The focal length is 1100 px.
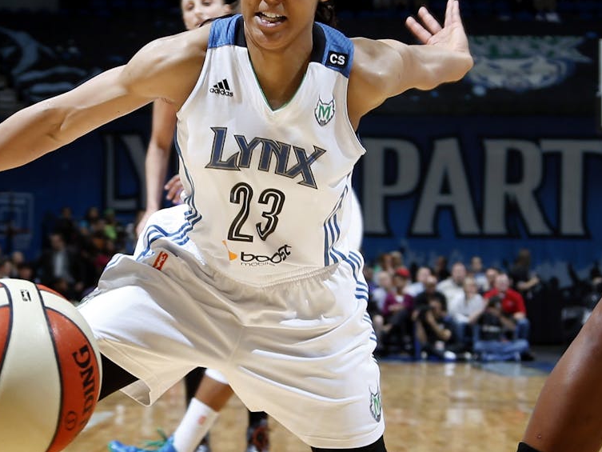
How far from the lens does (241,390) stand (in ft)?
10.5

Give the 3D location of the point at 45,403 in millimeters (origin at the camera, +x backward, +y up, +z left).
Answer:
(-2598, -415, 597)

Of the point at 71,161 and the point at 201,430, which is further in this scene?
the point at 71,161

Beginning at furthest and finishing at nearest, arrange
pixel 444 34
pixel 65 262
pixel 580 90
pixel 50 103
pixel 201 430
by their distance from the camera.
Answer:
pixel 580 90 > pixel 65 262 > pixel 201 430 > pixel 444 34 > pixel 50 103

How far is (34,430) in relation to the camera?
102 inches

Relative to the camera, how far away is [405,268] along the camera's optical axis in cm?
1885

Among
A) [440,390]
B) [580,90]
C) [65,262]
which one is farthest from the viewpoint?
[580,90]

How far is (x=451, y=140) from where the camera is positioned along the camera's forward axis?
20.9m

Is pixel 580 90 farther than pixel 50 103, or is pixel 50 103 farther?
pixel 580 90

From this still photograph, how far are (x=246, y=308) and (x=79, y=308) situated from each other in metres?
0.47

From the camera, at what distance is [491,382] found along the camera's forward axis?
11.6 meters

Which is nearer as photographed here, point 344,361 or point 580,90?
point 344,361

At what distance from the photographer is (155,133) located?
5.23 meters

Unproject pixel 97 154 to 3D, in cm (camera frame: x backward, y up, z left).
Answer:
(-2093, 133, 377)

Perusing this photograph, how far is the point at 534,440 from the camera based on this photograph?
2.23m

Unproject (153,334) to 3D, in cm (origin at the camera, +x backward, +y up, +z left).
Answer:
(-308, -30, 41)

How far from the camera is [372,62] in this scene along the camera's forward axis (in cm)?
314

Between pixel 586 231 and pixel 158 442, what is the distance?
53.2ft

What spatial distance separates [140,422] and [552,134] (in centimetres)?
1440

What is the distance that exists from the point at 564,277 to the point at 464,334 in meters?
5.40

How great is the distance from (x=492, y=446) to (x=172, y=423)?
2466mm

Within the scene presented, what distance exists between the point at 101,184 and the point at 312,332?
18204mm

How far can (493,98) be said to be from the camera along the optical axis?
1971 centimetres
